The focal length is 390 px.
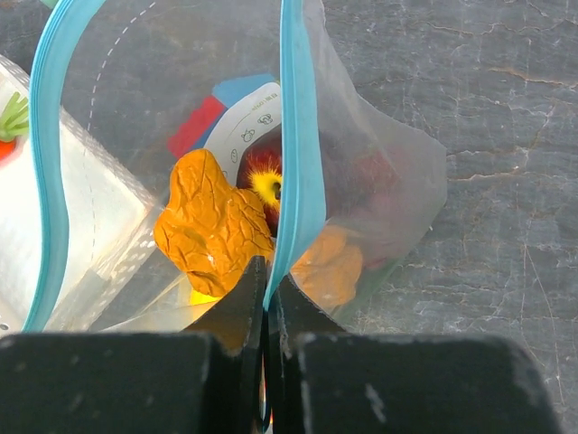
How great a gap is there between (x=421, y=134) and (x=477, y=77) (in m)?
0.069

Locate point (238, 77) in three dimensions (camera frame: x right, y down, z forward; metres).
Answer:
(-0.050, -0.136, 0.380)

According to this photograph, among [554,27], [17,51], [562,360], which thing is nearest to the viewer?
[562,360]

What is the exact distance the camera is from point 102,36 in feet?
1.333

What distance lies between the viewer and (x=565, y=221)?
328 mm

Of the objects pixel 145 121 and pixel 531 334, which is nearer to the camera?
pixel 531 334

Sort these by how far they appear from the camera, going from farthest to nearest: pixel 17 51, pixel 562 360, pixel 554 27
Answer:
pixel 17 51
pixel 554 27
pixel 562 360

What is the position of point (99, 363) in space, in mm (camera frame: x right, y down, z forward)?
(-16, 12, 32)

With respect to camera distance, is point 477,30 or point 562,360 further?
point 477,30

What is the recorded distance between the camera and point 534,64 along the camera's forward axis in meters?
0.343

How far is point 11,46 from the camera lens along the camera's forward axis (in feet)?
1.385

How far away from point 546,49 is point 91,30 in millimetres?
442

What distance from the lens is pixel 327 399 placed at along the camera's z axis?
31 millimetres

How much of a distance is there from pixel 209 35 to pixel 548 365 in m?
0.422

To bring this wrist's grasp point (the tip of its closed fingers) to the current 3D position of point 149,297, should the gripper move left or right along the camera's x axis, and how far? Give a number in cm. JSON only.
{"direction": "left", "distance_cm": 12.7}

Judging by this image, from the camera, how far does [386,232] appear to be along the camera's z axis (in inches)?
13.53

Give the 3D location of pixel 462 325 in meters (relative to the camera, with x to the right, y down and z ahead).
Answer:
(0.145, 0.090, 0.332)

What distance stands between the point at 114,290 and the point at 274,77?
0.848 ft

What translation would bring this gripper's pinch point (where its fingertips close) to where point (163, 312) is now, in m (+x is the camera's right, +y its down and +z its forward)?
(-0.111, 0.074, 0.218)

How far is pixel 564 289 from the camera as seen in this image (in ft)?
1.061

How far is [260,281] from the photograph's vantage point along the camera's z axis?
115 mm

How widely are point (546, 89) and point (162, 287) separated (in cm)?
38.6

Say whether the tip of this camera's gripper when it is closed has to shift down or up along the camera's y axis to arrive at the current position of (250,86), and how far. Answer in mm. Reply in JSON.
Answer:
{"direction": "up", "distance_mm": 131}

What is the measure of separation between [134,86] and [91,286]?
0.674ft

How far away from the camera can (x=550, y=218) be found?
12.99 inches

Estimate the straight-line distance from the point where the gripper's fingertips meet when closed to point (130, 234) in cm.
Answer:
26.9

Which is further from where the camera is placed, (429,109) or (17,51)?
(17,51)
